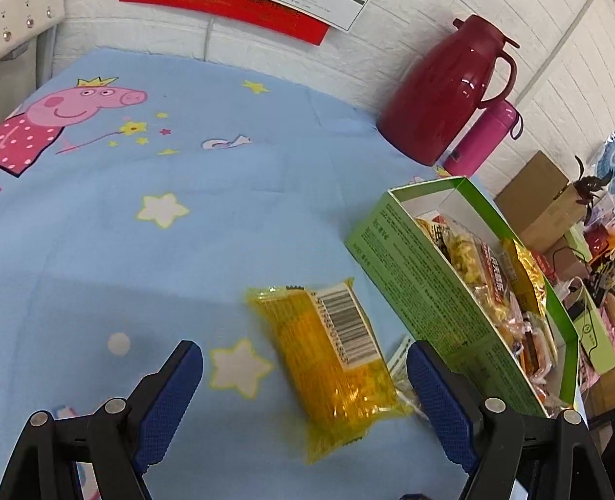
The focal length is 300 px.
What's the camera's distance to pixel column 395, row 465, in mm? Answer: About 160 mm.
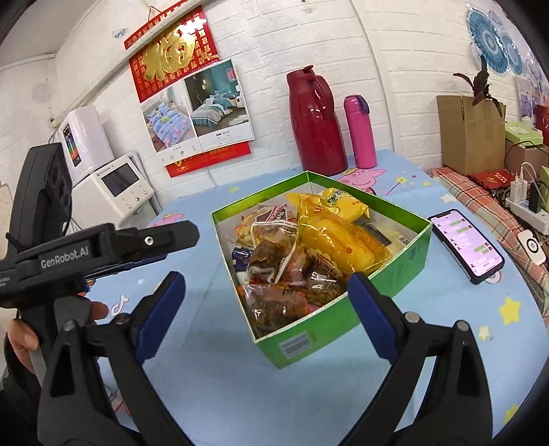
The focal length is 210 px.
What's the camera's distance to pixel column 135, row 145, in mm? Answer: About 737 mm.
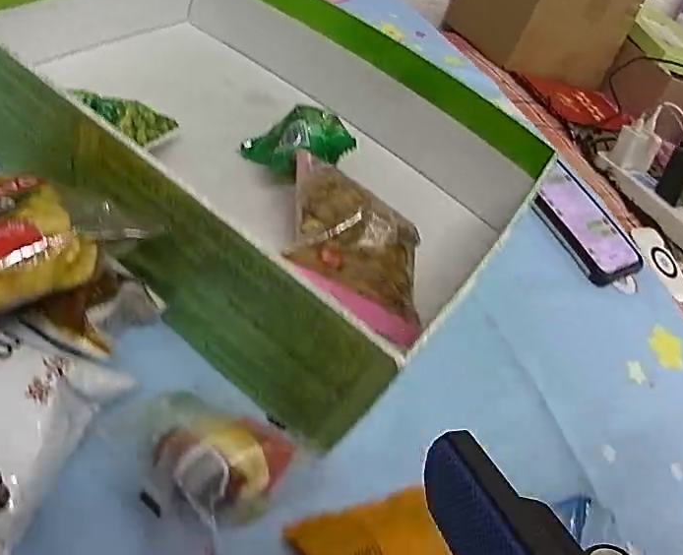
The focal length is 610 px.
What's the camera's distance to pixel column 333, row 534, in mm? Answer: About 194 mm.
